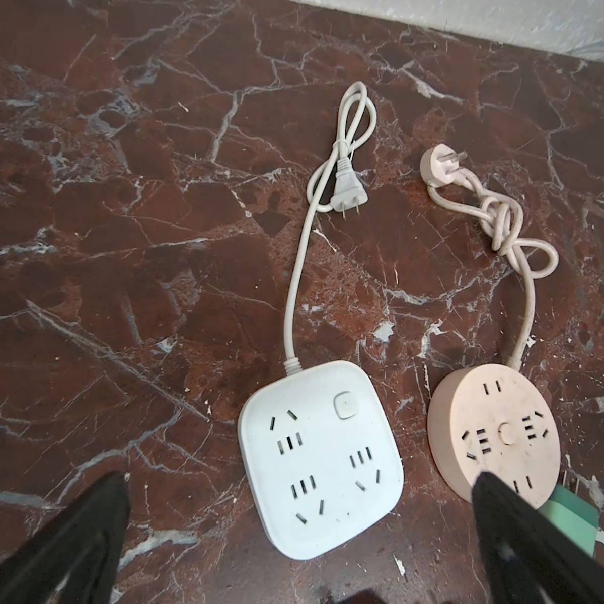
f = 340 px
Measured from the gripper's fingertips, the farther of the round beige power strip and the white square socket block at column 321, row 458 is the round beige power strip.
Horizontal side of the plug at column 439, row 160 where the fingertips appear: left
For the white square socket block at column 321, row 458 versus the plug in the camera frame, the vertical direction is down.
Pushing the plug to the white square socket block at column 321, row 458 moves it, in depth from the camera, closer
